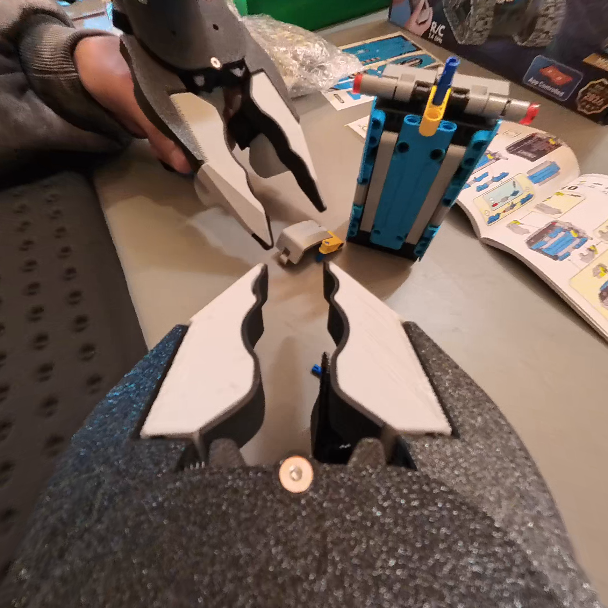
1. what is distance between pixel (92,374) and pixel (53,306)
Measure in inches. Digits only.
2.4
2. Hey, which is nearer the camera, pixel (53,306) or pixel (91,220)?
pixel (53,306)
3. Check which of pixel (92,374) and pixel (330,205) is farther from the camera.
pixel (330,205)
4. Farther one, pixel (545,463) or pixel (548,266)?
pixel (548,266)
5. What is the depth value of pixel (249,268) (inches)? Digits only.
8.5
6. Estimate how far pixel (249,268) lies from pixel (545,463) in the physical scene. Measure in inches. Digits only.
8.5
